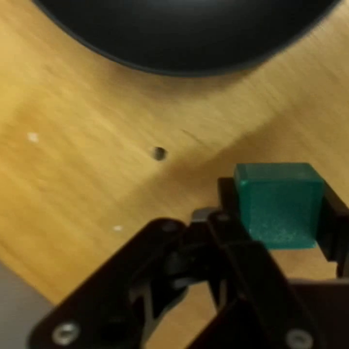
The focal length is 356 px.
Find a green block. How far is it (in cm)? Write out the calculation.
Pixel: (282, 209)
Edge pixels: (279, 163), (280, 249)
Size in pixels = √((280 − 279)² + (249 − 163)²) = 86 px
True size ≈ 3.9 cm
Depth = focal length × true size / size in pixels = 356 × 3.9 / 86 = 16.1 cm
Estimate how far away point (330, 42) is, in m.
0.216
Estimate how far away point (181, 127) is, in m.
0.240
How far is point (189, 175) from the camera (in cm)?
24.7
